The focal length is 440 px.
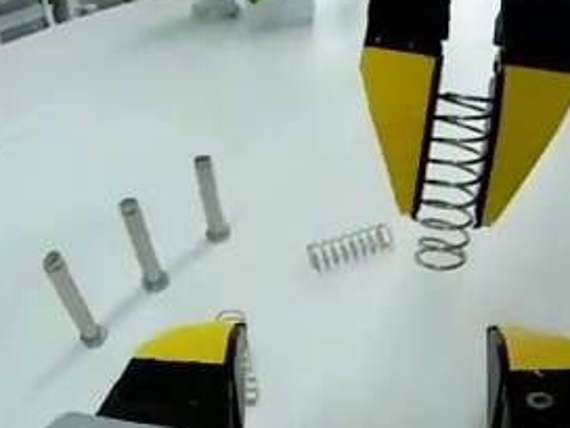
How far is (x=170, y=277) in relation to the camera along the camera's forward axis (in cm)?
26.8

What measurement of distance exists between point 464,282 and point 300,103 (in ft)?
0.955

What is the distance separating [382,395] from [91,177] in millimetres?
301

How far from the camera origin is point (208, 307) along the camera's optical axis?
24.7 cm

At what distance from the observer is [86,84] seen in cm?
58.0

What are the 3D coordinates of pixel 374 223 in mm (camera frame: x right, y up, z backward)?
(59, -7, -296)

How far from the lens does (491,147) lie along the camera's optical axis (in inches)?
4.15

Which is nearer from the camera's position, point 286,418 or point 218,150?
point 286,418

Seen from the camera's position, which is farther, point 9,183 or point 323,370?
point 9,183

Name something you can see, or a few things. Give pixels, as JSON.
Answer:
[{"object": "small coil", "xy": [250, 391]}]

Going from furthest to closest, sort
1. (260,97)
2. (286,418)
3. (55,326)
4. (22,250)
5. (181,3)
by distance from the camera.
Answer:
(181,3)
(260,97)
(22,250)
(55,326)
(286,418)

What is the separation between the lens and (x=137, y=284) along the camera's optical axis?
26.5 cm

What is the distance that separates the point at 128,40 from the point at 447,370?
0.810m

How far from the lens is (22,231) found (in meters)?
0.308

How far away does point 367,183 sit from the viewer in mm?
336

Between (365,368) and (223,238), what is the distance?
13.2 centimetres

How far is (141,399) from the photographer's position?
3.16 inches

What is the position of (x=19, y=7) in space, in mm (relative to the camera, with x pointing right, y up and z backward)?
(-1930, 1262, -2449)
